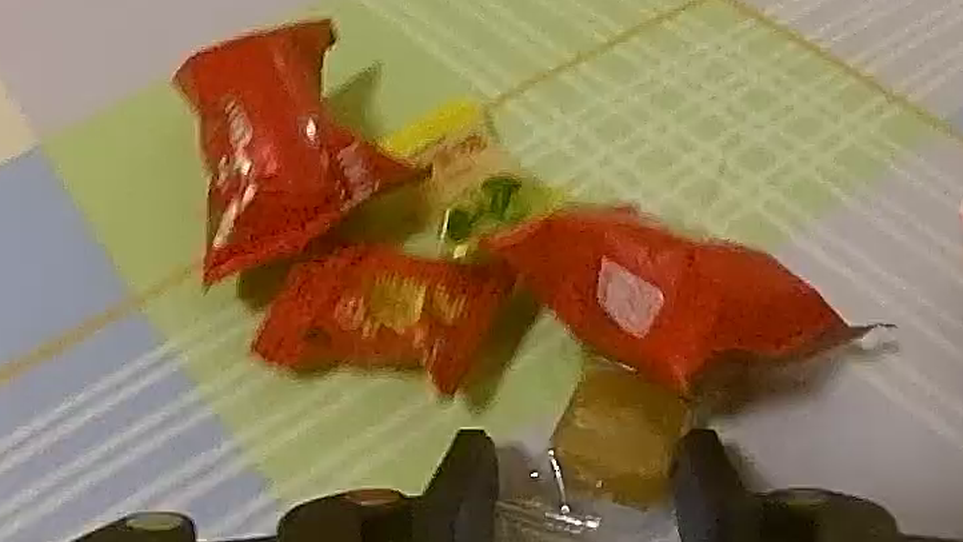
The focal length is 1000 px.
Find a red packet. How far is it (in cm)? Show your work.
Position in the image: (354, 303)
Edges: (374, 365), (393, 250)
Size in pixels = √((393 − 374)² + (365 − 250)²) = 117 px
Real size ≈ 2.2 cm
Distance from the camera = focal length × real size ÷ size in pixels = 1000 × 2.2 ÷ 117 = 18.8 cm
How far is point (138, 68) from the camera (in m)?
0.26
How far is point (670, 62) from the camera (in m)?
0.26
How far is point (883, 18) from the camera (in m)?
0.27
